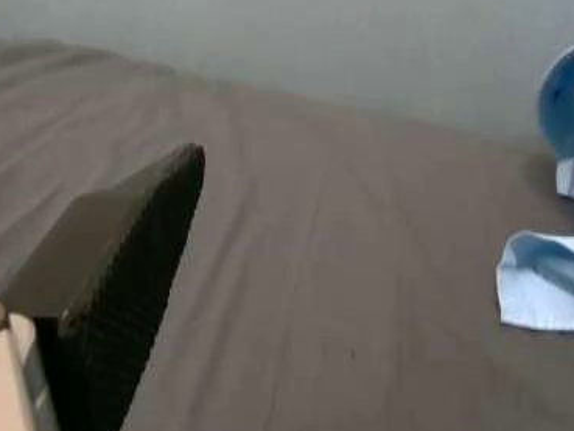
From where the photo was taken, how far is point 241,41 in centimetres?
72.3

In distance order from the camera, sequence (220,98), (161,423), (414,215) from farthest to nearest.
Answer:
1. (220,98)
2. (414,215)
3. (161,423)

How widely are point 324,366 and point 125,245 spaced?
0.246m

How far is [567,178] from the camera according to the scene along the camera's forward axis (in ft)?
1.544

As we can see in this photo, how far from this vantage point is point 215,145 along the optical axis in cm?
51.3

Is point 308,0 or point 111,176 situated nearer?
point 111,176

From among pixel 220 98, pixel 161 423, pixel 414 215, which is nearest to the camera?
pixel 161 423

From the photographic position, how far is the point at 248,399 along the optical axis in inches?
12.22

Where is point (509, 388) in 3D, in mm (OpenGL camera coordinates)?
(143, -83, -313)

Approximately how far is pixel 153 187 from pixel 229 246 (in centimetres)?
29.4

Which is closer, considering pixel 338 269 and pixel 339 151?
pixel 338 269

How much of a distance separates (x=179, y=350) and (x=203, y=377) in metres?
0.023

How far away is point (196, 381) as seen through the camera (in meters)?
0.319

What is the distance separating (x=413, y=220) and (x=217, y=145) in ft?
0.670

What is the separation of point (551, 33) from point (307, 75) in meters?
0.343

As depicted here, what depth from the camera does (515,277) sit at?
364mm

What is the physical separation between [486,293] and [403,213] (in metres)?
0.095

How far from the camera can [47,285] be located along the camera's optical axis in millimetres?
88

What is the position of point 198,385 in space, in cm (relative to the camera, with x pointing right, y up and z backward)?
(-5.2, -7.6, -31.8)

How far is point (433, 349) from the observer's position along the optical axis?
33.5 centimetres

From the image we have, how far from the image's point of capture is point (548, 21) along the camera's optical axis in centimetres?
63.3

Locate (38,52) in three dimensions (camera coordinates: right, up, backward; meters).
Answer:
(-0.316, 0.158, -0.680)

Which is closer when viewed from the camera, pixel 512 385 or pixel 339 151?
pixel 512 385
